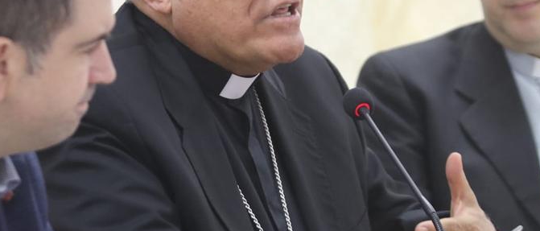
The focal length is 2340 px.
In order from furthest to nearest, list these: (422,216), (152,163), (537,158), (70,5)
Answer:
1. (537,158)
2. (422,216)
3. (152,163)
4. (70,5)

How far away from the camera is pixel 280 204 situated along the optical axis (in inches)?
199

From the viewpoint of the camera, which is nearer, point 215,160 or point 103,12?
point 103,12

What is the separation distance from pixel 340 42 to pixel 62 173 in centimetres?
443

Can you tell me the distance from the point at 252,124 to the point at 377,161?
1.87 feet

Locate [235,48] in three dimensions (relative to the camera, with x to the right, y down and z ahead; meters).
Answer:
(-0.07, -0.14, 4.94)

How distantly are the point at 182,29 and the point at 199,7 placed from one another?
0.28 feet

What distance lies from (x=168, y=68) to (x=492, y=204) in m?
1.75

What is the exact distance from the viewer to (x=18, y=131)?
335cm

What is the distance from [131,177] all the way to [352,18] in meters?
4.52

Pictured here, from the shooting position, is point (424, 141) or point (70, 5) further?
point (424, 141)

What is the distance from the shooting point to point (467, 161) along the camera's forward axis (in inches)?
253

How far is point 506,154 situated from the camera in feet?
21.1

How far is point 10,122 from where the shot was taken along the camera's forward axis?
332cm

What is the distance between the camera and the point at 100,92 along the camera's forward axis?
459cm

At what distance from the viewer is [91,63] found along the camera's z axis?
347 cm

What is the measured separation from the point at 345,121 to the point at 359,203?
0.91ft

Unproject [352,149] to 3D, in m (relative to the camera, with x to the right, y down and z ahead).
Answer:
(0.19, 0.08, 5.46)

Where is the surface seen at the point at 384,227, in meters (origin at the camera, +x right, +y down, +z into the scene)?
(0.27, 0.26, 5.52)

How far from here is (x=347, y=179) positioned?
5.26 metres

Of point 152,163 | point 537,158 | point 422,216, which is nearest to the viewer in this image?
point 152,163

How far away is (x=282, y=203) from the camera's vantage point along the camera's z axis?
5.06m
